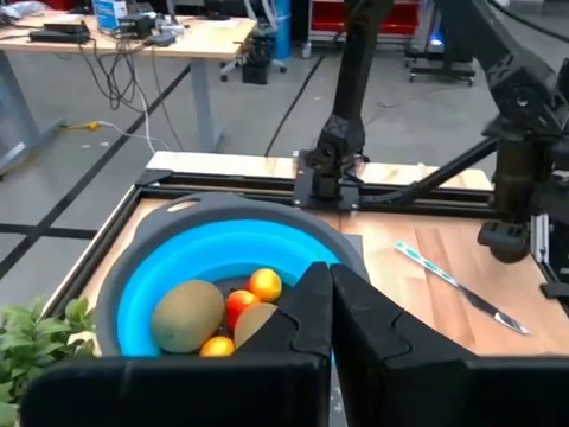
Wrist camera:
What's the distance between the surface at <551, 72> and the surface at <312, 112>, in feet?
Roughly 9.3 ft

Roughly how far is the surface at <257, 153> from the surface at <44, 131> in the actual scene, in feet?
Roughly 5.2 ft

The surface at <132, 403> is how far from the surface at <44, 335>, in feet?
Roughly 1.3 ft

distance camera the surface at <132, 403>
Report lengths in feet.
Roughly 0.1 ft

Please verify whether the lens is less than 5 ft from the surface at <257, 153>.
No

Work out whether the surface at <311, 99> or the surface at <44, 335> is the more distant one.
The surface at <311, 99>

